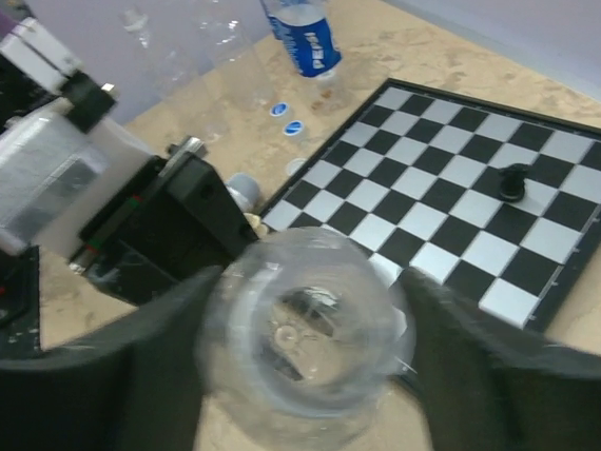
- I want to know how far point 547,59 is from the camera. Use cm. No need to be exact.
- 50 centimetres
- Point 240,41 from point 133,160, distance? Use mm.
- 473 millimetres
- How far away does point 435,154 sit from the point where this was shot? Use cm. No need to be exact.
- 45 centimetres
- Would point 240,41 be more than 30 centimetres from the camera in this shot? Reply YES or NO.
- YES
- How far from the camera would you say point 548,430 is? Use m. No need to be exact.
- 0.06 metres
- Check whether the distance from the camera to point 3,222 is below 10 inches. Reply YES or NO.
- YES
